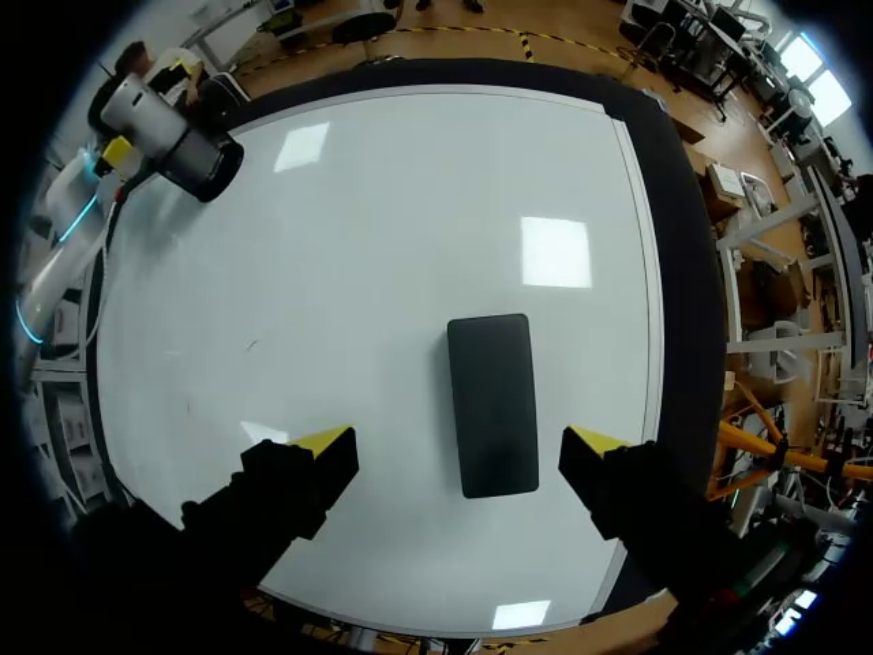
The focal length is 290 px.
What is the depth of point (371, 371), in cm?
19.6
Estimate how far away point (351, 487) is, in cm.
19.0
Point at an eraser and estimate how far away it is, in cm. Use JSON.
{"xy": [493, 401], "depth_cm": 15.2}
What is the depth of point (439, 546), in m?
0.18
